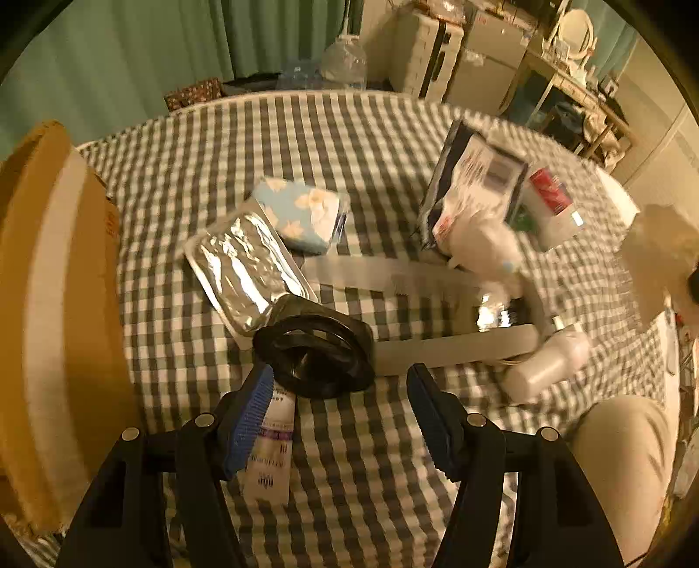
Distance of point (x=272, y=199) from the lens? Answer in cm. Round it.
19 cm

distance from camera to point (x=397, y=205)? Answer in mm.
224 mm

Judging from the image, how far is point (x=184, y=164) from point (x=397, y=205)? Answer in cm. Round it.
22 cm

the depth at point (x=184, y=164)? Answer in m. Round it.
0.22 m

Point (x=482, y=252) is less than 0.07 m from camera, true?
no

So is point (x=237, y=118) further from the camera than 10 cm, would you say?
yes

